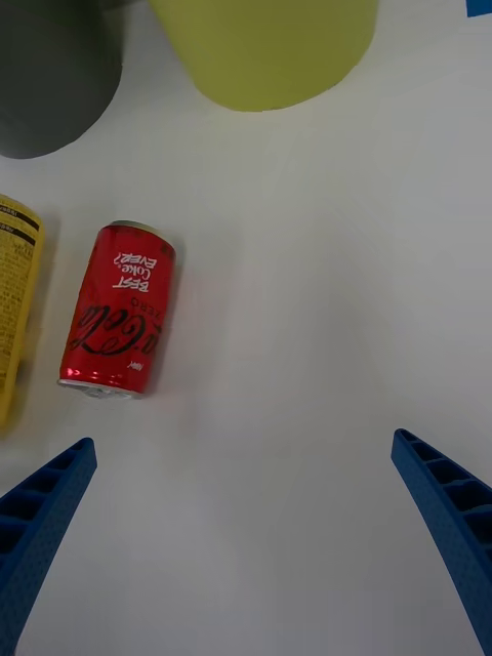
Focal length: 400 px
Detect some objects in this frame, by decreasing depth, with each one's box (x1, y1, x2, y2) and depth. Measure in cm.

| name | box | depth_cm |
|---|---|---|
| dark gray container | [0, 0, 121, 159] | 30.9 |
| yellow-green container | [151, 0, 377, 111] | 26.4 |
| red soda can | [58, 221, 175, 398] | 22.9 |

